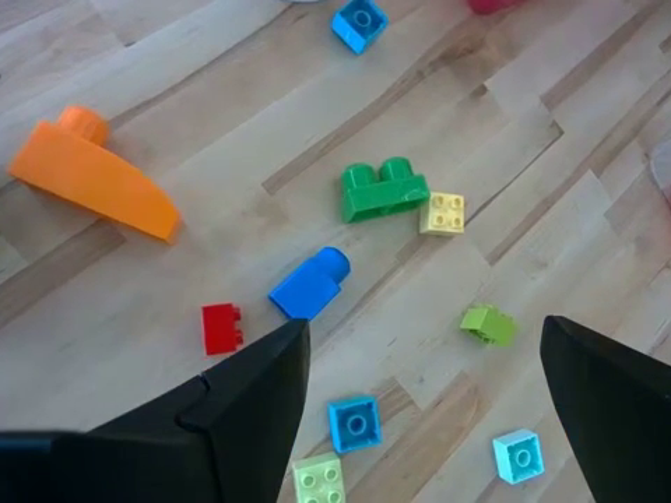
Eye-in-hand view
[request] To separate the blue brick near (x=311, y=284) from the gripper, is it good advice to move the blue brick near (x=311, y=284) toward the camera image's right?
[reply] no
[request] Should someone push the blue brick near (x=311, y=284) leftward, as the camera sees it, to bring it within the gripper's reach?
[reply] no
